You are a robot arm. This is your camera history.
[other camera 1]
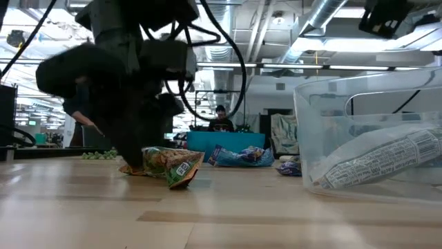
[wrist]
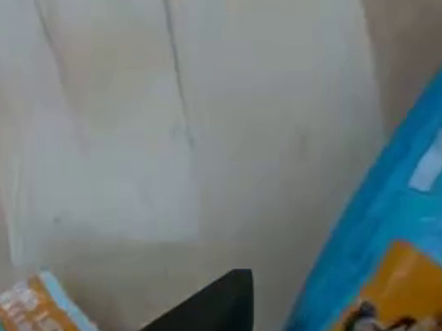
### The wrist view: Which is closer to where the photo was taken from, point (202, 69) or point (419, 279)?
point (419, 279)

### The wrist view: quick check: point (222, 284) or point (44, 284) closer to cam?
point (222, 284)

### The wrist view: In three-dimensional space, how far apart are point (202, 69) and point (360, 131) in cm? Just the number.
3.8

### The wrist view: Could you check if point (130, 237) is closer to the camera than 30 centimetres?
yes

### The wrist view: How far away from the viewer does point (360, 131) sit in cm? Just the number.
11.9

